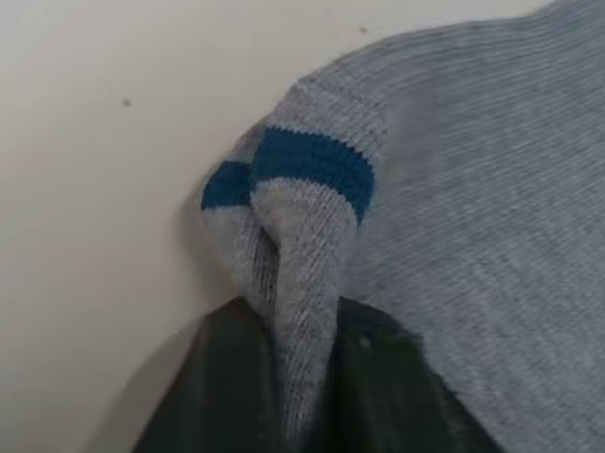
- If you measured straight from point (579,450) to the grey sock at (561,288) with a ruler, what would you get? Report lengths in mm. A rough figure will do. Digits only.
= 26
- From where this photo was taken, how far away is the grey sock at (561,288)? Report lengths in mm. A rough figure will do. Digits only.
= 111
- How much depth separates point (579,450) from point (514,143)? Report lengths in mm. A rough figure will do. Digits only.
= 21
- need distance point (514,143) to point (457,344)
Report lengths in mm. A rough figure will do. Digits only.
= 42
